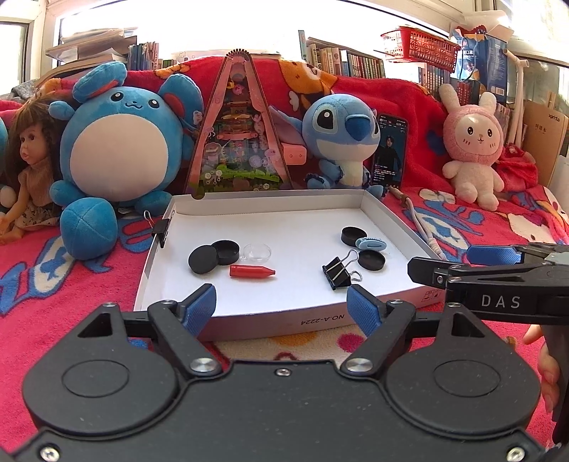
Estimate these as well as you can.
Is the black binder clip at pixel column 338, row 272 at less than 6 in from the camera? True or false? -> False
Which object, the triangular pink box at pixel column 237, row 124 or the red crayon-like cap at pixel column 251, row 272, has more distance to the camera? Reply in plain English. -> The triangular pink box sits farther back.
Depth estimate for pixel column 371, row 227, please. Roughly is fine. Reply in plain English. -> The camera is 15 in from pixel column 371, row 227.
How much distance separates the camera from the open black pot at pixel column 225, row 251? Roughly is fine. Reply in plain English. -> Roughly 11 in.
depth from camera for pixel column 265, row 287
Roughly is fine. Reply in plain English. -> About 10 in.
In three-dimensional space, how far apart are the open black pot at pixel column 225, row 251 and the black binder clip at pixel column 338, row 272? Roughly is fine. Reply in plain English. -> About 5 in.
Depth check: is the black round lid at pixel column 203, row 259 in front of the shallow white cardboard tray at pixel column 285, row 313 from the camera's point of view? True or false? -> False
